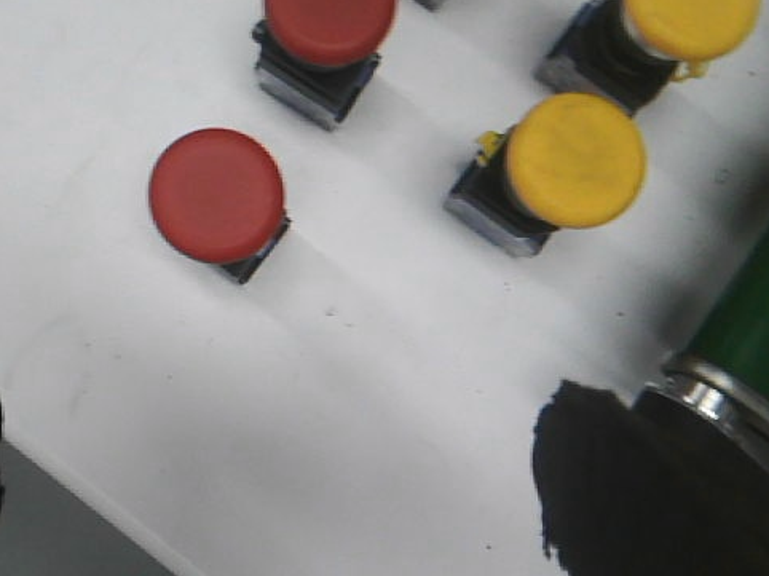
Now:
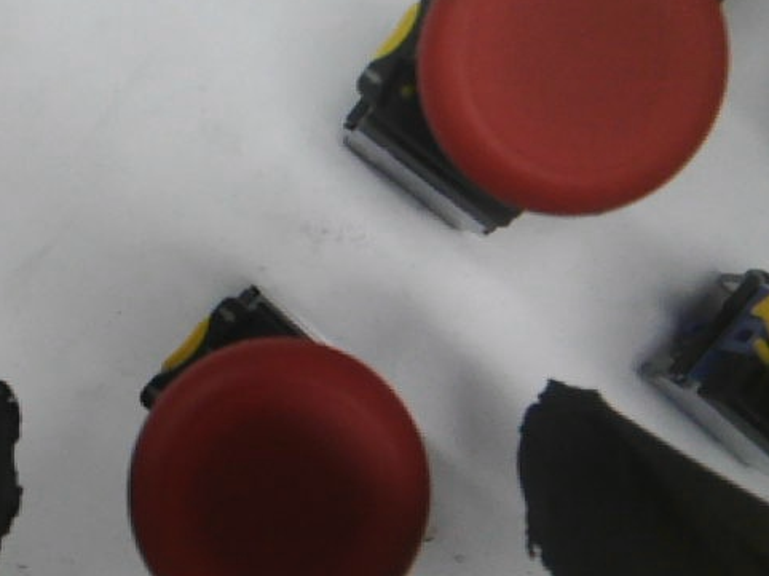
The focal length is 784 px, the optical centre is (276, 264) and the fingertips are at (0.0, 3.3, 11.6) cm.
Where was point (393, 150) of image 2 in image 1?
[280, 76]
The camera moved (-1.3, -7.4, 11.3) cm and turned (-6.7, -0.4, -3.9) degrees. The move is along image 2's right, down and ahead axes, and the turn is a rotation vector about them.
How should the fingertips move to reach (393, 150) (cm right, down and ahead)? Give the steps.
Same point in image 1: (280, 76)
Lens distortion: small
Without the rotation = (280, 76) rotated by (6.7, 0.4, 3.9) degrees = (302, -23)
Parallax in y = -23 - 150 = -173 px
Pixels from centre = -23 - 264 = -287 px
Depth = (focal length · move down - pixels from centre · move ahead) / parallax = (784 · (-7.4) - (-287) · 11.3) / (-173) = (-5801.6 - (-3243.1)) / (-173) = -2558.5 / (-173) = 14.8 cm
Right of the camera = (x - centre x) · depth / focal length = (393 - 276) · 14.8 / 784 = 2.2 cm
Down from the camera = (y - centre y) · depth / focal length = (150 - 264) · 14.8 / 784 = -2.2 cm
From the fingertips = (right, down, depth) - fingertips = (2.2, -2.2, 14.8) - (0.0, 3.3, 11.6) = (2.2, -5.5, 3.2) cm
If I closed now, would that point be between the fingertips? no
